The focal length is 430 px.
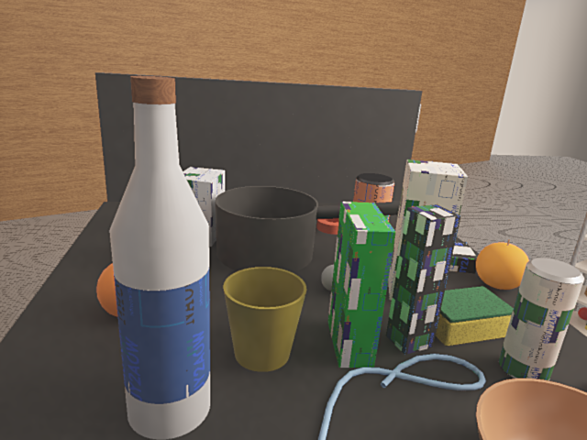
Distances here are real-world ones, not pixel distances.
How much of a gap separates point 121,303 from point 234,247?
0.329 m

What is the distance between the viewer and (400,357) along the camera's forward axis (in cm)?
50.2

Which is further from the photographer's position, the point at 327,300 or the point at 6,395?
the point at 327,300

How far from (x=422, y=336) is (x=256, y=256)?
0.269m

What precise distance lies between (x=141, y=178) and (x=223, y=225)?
356mm

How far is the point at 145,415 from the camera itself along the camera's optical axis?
0.369 m

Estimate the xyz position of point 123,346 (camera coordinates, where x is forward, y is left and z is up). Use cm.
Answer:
(35.7, 14.1, -10.5)

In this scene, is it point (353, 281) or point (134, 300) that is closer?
point (134, 300)

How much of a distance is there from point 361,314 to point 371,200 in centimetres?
39.4

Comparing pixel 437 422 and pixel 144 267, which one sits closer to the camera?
pixel 144 267

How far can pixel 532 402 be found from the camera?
40.4 centimetres

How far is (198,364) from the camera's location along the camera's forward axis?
371 mm

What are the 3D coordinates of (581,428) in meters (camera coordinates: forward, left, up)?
(0.389, -0.260, -0.189)

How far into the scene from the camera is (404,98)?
1.041m

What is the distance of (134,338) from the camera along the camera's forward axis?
1.125 feet

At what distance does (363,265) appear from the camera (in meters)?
0.435

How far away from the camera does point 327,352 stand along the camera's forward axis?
503mm
